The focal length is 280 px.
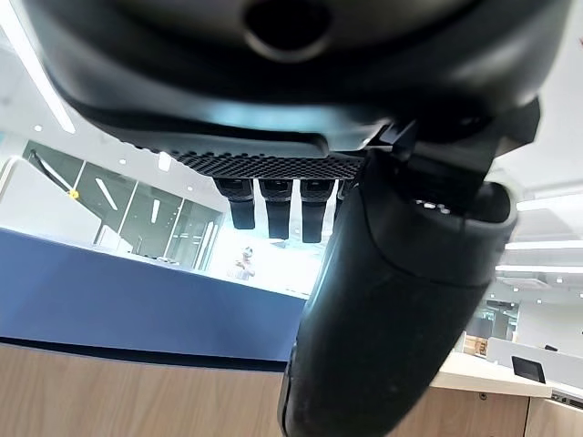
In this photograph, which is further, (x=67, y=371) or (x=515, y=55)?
(x=67, y=371)

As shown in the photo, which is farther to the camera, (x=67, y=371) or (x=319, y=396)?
(x=67, y=371)

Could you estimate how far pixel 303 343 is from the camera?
0.077 m

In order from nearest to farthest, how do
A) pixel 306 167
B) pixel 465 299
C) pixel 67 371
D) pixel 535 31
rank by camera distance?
pixel 535 31
pixel 465 299
pixel 306 167
pixel 67 371

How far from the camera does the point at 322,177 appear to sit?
93 millimetres

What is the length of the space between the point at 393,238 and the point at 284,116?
3.4 centimetres

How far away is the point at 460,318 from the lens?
0.064 metres

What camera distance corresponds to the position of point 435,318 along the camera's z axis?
0.064m

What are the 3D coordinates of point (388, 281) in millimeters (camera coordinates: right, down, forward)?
(19, 12, 63)

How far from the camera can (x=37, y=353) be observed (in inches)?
6.71

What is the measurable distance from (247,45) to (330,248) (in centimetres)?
4.8

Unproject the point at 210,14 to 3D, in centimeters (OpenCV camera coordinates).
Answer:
(-1.4, -3.1, 4.0)

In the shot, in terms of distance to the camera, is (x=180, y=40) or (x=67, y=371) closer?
(x=180, y=40)

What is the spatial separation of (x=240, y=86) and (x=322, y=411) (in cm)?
8.1

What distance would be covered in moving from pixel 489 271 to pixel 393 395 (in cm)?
3.9

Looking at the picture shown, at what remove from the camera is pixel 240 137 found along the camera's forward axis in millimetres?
60

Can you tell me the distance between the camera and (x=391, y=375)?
0.068 meters

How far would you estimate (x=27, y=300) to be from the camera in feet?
0.559

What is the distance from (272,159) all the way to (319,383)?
2.48 inches

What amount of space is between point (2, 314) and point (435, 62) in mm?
248

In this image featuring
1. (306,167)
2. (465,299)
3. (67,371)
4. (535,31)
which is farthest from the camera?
(67,371)

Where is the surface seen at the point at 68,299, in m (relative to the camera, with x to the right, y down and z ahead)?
(-0.155, 0.046, 0.181)

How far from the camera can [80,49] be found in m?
0.044
